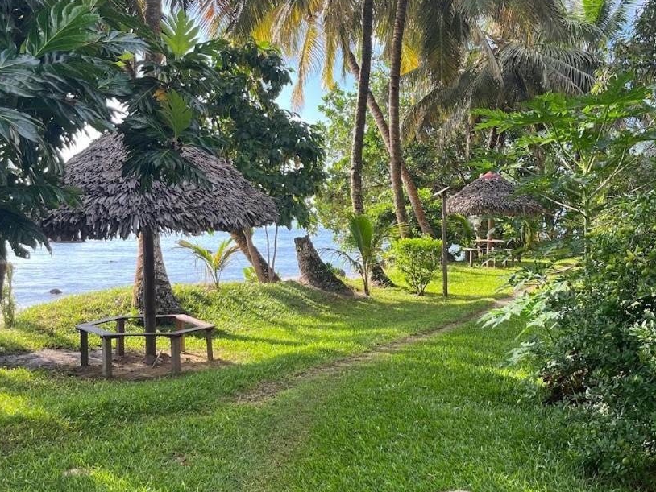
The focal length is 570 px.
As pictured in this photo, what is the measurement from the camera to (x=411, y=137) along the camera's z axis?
2070 centimetres

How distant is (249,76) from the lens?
414 inches

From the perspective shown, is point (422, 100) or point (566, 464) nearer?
point (566, 464)

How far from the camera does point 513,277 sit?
13.5 ft

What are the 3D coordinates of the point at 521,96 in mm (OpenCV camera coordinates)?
(6544, -5087, 19181)

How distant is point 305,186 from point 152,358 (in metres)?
4.24

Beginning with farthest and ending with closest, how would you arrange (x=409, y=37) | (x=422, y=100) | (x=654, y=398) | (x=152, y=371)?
1. (x=422, y=100)
2. (x=409, y=37)
3. (x=152, y=371)
4. (x=654, y=398)

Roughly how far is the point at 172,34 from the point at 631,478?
4082 millimetres

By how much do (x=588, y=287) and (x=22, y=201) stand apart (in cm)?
302

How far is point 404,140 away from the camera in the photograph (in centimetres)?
2107

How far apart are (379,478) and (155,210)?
14.9 feet

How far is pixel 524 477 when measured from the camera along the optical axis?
307 cm

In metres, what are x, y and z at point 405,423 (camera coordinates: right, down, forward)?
(0.56, 1.27, 4.14)

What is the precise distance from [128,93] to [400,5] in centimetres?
1099

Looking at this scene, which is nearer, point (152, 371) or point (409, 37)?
point (152, 371)

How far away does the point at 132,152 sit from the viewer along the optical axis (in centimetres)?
301

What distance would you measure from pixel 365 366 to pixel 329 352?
873 millimetres

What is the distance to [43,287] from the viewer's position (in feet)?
79.9

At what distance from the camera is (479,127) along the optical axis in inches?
174

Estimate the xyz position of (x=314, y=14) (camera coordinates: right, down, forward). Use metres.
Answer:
(-0.32, -5.67, 13.81)

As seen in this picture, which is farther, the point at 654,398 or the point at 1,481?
the point at 1,481

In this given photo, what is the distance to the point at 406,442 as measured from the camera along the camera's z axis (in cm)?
378

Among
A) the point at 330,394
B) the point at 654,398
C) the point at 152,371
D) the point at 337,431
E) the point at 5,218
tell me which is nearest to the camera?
the point at 5,218
